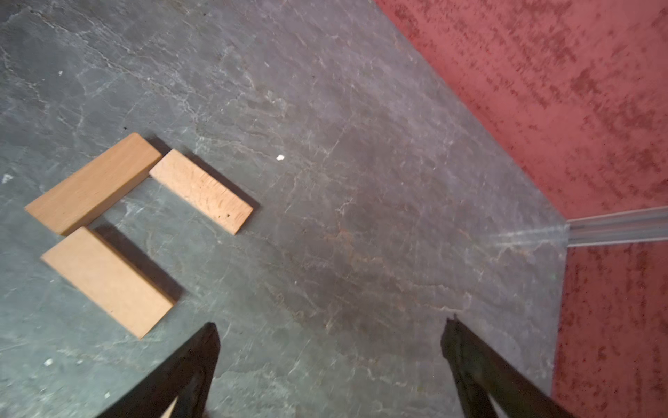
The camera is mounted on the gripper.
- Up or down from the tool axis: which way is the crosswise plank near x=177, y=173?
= up
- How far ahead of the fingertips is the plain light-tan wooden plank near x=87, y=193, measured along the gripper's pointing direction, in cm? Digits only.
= 8.0
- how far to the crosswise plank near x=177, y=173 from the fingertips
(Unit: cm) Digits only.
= 16.5
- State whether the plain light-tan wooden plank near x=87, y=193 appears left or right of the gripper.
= left
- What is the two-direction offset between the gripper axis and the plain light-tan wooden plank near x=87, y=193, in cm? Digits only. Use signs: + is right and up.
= (-16.6, 2.3)
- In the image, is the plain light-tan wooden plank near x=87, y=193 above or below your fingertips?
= above
